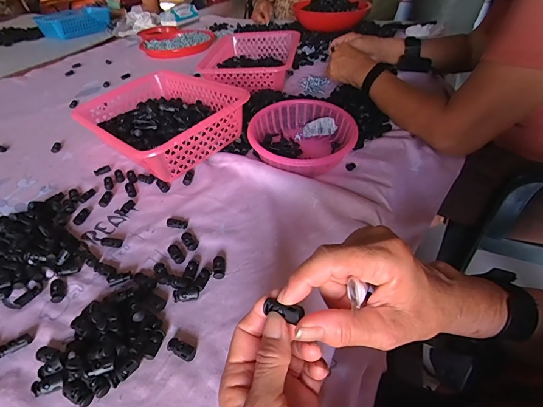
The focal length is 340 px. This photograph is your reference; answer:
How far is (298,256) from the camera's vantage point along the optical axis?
16.35 inches

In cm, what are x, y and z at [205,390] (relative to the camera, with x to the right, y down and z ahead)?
(-5.8, 16.4, 29.9)

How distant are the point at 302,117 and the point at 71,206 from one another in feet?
1.322

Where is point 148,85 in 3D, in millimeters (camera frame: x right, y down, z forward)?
(-249, -238, 678)

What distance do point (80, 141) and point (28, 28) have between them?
3.396 ft

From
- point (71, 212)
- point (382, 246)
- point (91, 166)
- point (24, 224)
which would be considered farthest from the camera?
point (91, 166)

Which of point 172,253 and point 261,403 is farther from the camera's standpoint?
point 172,253

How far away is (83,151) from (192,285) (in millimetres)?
410

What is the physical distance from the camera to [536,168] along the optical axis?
55.3 centimetres

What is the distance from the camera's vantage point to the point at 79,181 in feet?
1.808

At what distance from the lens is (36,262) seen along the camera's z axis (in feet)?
1.340

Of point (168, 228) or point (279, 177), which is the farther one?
point (279, 177)

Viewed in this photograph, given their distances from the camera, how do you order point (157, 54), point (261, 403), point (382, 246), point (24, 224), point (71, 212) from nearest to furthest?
point (261, 403) → point (382, 246) → point (24, 224) → point (71, 212) → point (157, 54)

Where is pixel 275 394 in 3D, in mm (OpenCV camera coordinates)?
(2, 112, 202)

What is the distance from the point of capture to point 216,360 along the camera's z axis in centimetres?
31.9

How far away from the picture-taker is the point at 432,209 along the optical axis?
0.581 meters

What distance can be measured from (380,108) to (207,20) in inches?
40.25

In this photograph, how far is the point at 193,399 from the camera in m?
0.293

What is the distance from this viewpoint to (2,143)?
66.3cm

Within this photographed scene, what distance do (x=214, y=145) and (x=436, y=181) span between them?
1.224 ft

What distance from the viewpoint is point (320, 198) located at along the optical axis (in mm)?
472

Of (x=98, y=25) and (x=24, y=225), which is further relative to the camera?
(x=98, y=25)

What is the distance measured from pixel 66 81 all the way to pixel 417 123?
0.886 metres
